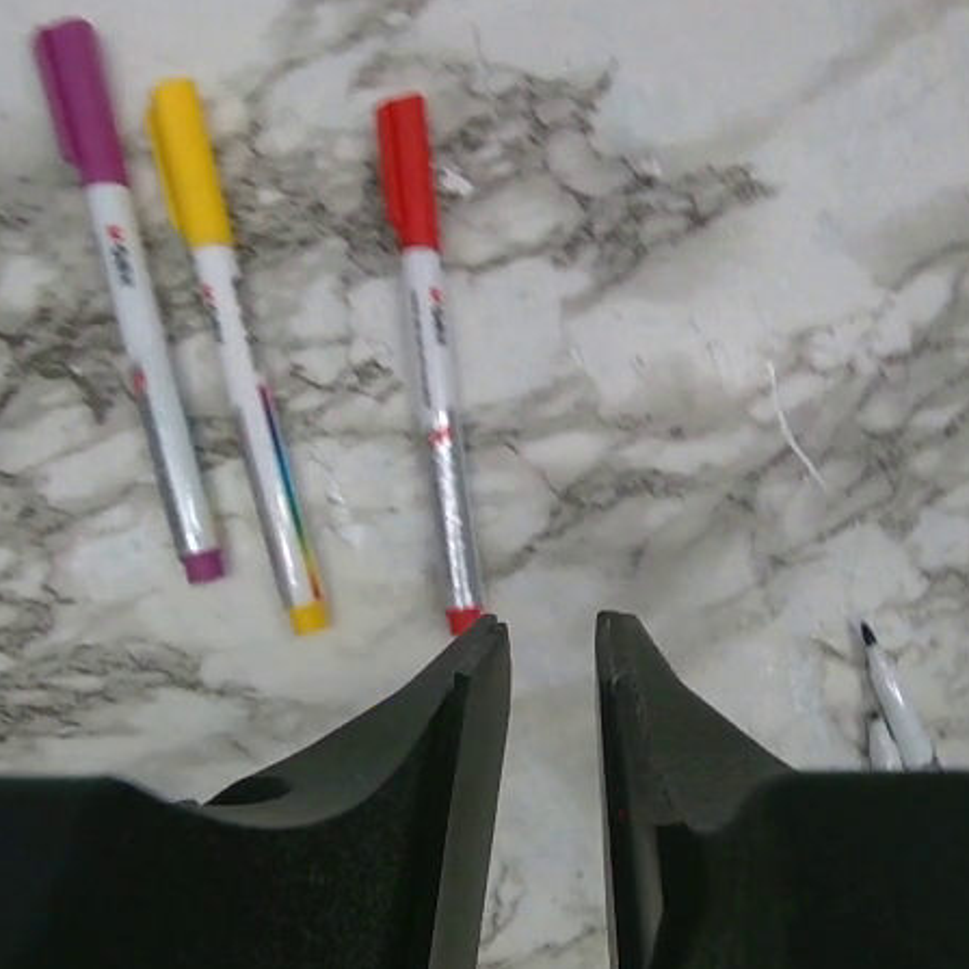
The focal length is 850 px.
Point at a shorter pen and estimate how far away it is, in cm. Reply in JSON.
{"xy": [182, 148], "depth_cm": 20.6}
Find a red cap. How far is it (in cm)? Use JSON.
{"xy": [403, 130], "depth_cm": 21.6}
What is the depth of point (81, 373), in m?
0.21
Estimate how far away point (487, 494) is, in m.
0.23
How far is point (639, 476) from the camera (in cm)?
23.7
